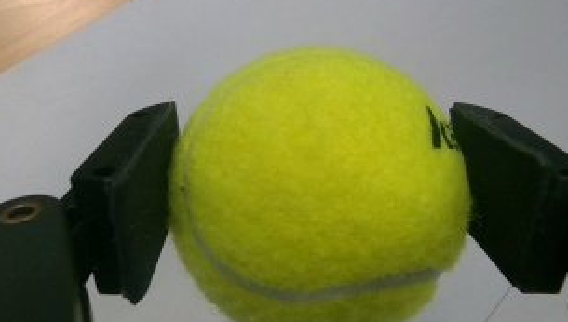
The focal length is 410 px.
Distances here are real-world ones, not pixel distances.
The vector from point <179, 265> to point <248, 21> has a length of 171 millimetres.
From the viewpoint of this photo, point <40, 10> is 307 millimetres away.
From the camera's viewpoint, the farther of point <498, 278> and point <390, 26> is point <390, 26>.
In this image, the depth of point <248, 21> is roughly 282 millimetres.
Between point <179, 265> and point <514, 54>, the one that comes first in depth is point <179, 265>.
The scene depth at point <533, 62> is 284 millimetres.
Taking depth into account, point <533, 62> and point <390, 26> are 104 millimetres apart.
